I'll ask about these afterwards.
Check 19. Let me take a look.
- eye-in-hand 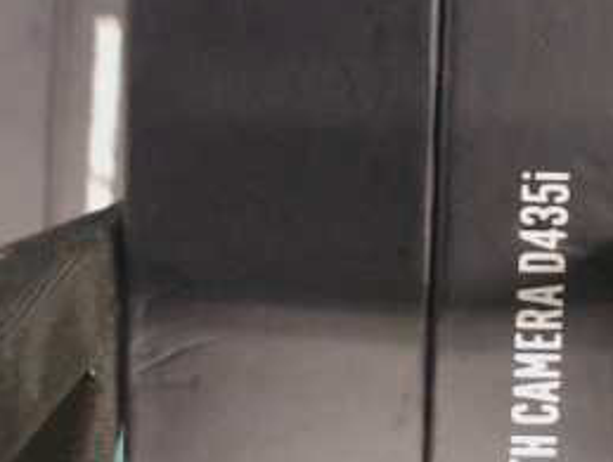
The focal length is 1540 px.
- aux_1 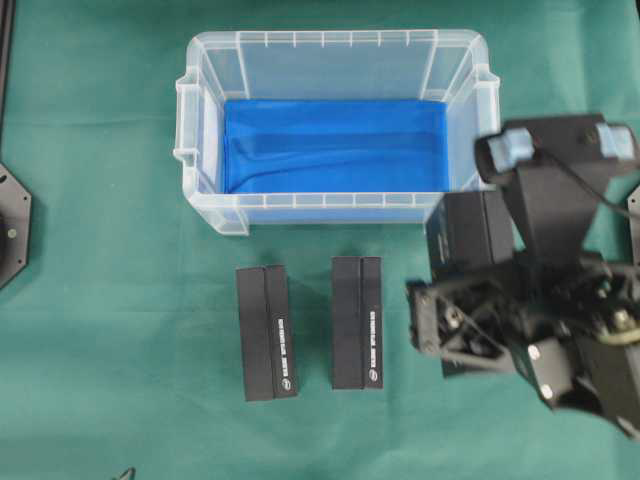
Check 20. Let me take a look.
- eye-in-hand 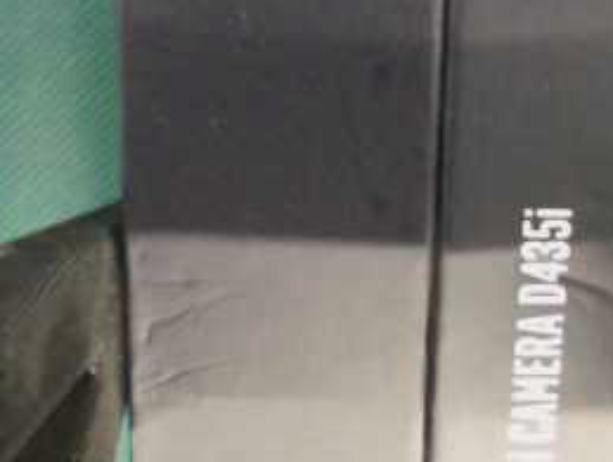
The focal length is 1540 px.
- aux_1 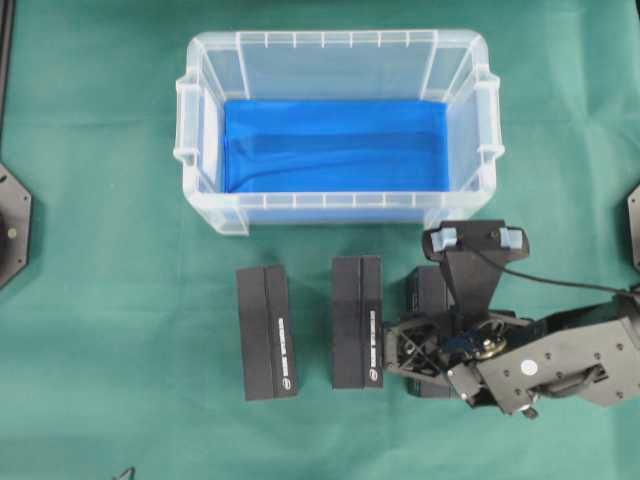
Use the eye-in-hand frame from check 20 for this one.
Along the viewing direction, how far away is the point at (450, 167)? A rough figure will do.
14 centimetres.

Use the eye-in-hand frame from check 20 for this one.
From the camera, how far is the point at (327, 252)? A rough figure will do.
14 centimetres.

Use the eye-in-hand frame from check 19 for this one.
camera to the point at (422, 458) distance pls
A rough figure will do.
15 centimetres.

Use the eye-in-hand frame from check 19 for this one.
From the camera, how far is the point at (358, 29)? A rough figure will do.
14 centimetres.

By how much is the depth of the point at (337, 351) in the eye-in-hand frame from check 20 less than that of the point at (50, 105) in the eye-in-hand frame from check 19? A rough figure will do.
22 centimetres.

